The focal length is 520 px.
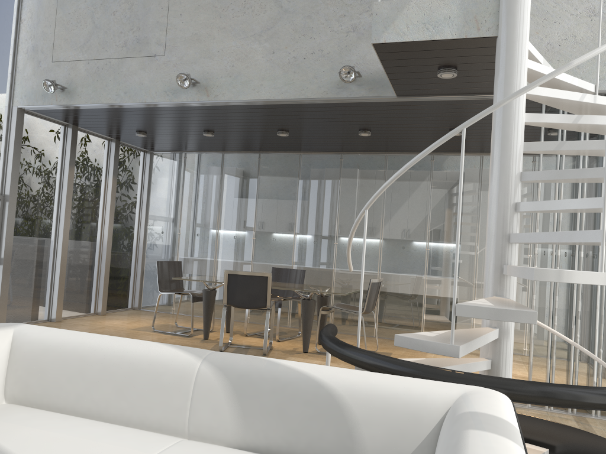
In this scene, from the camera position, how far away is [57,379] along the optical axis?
2479 millimetres

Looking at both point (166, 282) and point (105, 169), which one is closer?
point (166, 282)

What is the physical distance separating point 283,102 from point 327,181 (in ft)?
8.95

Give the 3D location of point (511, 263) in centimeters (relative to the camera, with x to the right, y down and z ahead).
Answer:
(131, 23, 331)

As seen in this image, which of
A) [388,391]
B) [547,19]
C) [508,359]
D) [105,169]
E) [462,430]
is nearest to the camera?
[462,430]

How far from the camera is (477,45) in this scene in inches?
142

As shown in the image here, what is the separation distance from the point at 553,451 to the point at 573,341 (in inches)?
35.5

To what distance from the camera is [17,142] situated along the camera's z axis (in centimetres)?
635

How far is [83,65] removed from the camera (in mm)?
6049

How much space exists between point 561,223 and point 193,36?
13.4ft

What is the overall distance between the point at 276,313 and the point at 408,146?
318cm

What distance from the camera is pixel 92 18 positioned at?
6051 millimetres

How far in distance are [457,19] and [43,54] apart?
4.98 meters

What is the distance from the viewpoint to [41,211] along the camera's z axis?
689 centimetres

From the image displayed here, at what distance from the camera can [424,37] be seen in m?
3.60

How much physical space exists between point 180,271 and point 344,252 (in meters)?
2.38

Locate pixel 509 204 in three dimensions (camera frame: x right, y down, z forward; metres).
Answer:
(1.30, -0.14, 3.32)

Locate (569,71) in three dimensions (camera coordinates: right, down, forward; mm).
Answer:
(2261, -1320, 4460)

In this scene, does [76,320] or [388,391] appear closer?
[388,391]

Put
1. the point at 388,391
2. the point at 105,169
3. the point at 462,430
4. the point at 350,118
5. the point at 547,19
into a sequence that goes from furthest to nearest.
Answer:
the point at 105,169, the point at 350,118, the point at 547,19, the point at 388,391, the point at 462,430

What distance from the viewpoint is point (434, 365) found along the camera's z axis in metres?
3.00

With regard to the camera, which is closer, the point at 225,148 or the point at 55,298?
the point at 55,298

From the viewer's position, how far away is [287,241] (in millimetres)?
8095
